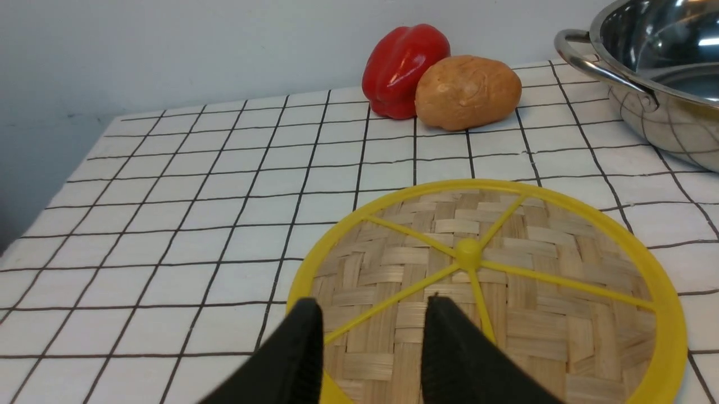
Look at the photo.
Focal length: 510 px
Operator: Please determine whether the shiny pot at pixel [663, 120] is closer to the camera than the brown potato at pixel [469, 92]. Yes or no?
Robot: Yes
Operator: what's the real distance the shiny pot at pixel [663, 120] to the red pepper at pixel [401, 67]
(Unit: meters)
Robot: 0.210 m
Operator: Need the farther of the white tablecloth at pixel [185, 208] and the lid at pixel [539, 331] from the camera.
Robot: The white tablecloth
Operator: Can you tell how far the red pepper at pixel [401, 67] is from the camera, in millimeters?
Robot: 454 mm
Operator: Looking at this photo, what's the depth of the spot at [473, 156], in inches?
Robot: 16.7 in
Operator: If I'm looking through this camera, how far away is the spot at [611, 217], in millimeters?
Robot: 326 mm
